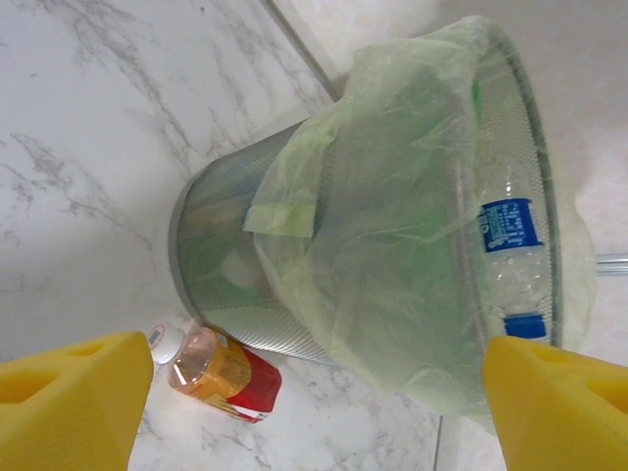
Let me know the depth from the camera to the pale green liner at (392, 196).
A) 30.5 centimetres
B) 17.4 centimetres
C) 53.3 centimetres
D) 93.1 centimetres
B
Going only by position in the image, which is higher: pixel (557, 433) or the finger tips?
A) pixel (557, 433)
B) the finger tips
B
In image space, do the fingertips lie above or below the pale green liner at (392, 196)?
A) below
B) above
A
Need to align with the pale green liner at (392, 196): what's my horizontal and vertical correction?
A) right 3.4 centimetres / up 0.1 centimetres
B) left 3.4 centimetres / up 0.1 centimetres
A
